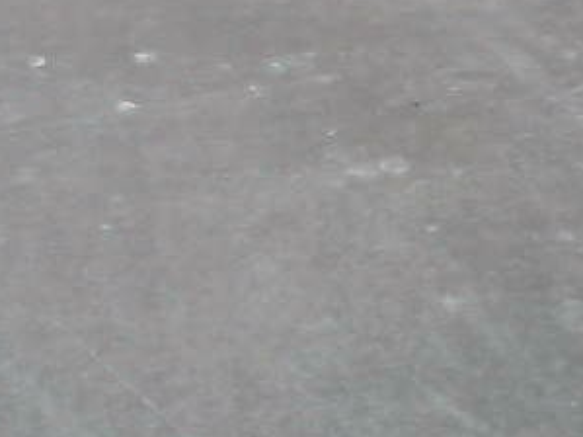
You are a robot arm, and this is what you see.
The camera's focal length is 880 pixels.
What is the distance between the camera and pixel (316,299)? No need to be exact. 34 cm
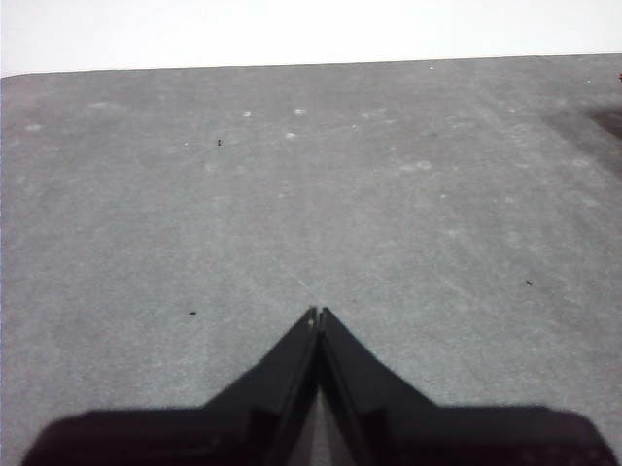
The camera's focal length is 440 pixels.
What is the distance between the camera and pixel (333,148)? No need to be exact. 45 cm
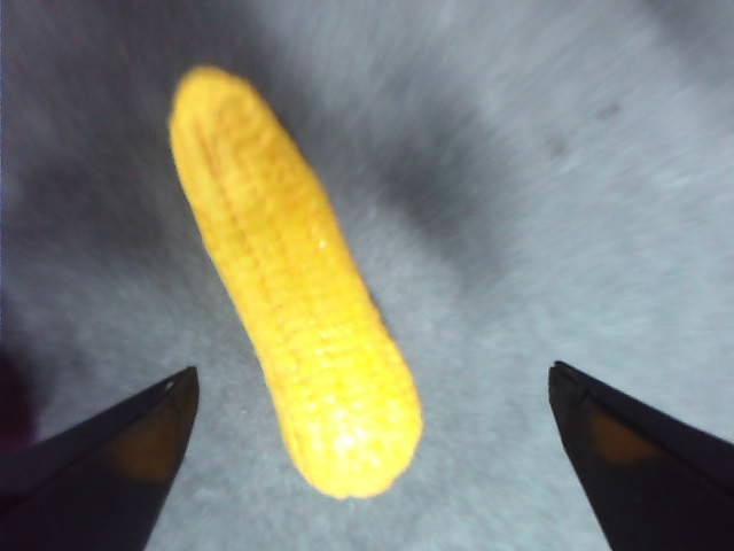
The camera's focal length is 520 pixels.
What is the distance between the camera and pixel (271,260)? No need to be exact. 15 cm
